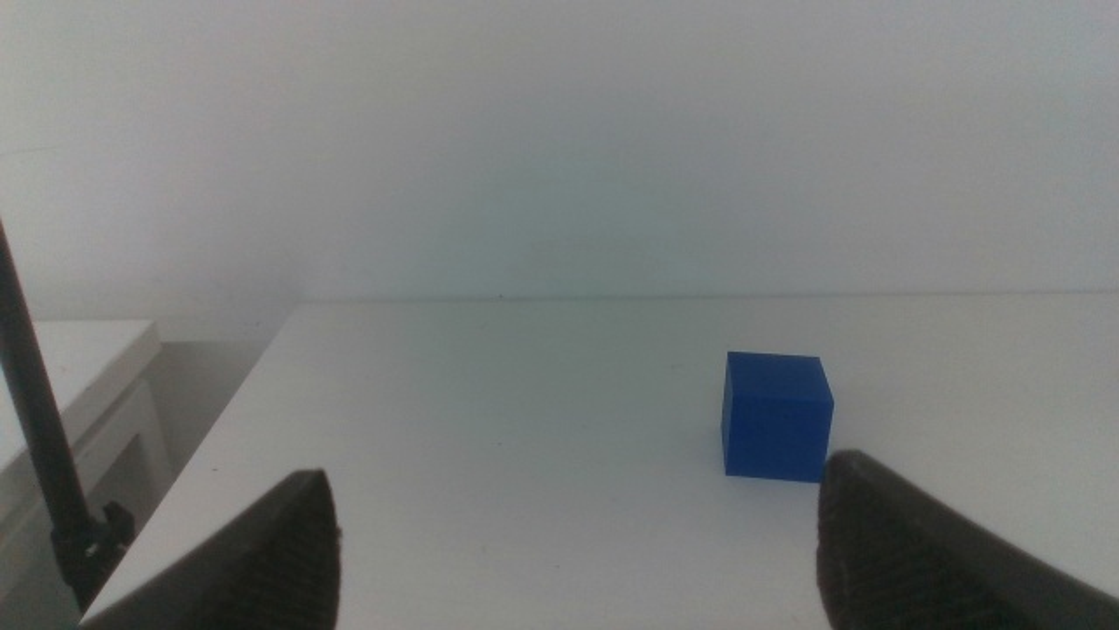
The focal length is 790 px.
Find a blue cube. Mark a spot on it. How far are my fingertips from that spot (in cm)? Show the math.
Where the fingertips would meet: pixel (585, 521), depth ≈ 11.9 cm
Blue cube: pixel (777, 415), depth ≈ 40.9 cm
Forward = object depth − fingertip depth = 40.9 − 11.9 = 29.0 cm
Right of the fingertips ≈ 10.9 cm
Down from the fingertips ≈ 2.1 cm
Total distance = √(forward² + right² + down²) = √(29.0² + 10.9² + 2.1²) = 31.1 cm
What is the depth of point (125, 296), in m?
0.648
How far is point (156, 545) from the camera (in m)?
0.392
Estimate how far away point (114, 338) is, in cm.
59.0
